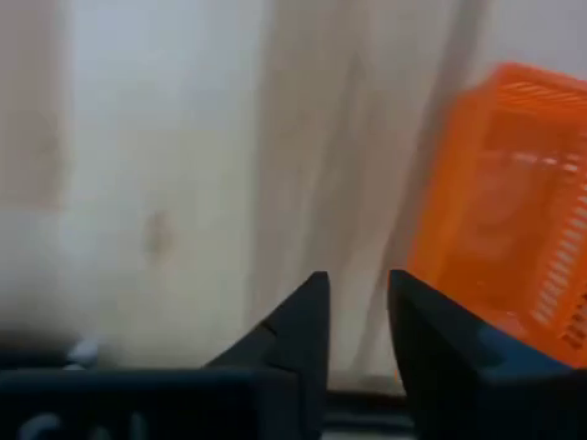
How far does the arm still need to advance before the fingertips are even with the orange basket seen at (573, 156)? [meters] 0.132
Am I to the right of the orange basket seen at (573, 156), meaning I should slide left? no
